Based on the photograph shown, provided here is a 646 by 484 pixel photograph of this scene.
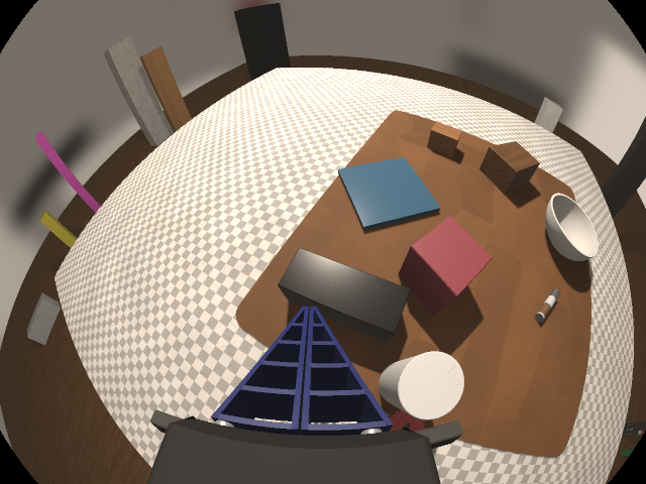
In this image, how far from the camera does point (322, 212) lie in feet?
0.77

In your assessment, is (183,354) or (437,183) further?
(437,183)

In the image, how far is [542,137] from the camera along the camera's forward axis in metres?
0.32

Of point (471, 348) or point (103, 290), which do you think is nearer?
point (471, 348)

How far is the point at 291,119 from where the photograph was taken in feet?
1.18

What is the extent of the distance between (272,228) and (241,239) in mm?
34

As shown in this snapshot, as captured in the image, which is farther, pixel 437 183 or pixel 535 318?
pixel 437 183

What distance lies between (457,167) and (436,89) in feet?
1.06

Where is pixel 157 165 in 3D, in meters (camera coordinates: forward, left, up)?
(0.342, 0.307, 0.142)

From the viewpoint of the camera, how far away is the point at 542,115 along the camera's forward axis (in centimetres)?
73.4

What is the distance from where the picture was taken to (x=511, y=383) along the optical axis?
0.12 meters

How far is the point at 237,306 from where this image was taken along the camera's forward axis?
0.19 metres

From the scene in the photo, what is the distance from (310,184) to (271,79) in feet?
1.57

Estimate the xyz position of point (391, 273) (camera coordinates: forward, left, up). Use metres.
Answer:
(0.192, -0.058, -0.027)

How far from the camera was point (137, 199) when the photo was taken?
29.6cm

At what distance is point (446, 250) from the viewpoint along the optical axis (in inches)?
5.78

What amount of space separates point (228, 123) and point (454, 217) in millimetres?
415
